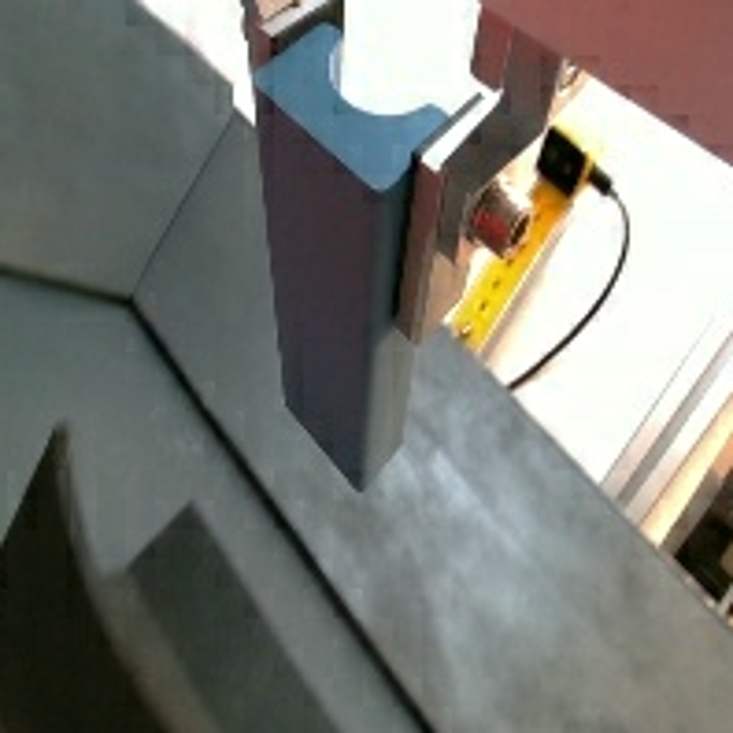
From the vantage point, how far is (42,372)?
341 millimetres

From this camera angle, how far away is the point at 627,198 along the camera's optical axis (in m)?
0.560

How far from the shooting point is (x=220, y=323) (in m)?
0.476

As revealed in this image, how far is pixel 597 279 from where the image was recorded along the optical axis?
567mm

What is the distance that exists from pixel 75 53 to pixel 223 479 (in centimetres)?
27.3

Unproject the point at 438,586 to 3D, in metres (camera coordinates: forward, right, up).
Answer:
(0.402, 0.049, -0.113)

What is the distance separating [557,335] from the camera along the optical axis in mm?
578

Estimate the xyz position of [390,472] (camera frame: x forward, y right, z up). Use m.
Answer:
(0.437, 0.017, -0.059)

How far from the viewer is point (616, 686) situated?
15.40 inches

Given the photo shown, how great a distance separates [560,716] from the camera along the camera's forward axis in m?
0.376

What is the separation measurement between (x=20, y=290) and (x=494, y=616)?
0.366 meters

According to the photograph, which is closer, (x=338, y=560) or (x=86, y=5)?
(x=338, y=560)

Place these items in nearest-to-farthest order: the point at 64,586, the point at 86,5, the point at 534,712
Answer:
1. the point at 64,586
2. the point at 534,712
3. the point at 86,5

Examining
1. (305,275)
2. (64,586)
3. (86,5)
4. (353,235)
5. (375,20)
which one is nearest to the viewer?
(353,235)

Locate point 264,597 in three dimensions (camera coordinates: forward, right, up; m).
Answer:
(0.348, -0.062, -0.105)

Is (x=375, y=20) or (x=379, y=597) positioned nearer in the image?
(x=379, y=597)

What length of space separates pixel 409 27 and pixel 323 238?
593 mm

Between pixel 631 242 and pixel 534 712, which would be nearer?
pixel 534 712

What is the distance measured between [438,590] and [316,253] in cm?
30.6

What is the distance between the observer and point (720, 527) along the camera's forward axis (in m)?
3.850

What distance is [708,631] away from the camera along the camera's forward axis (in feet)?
1.382

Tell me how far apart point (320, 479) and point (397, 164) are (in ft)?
1.084

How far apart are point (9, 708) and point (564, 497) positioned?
14.84 inches
